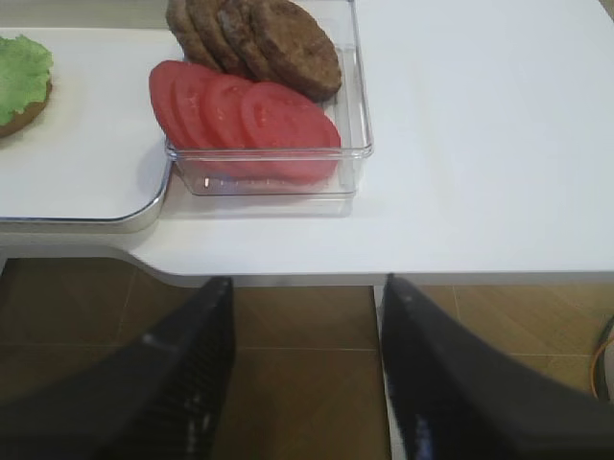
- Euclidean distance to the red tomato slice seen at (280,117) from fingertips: 237mm
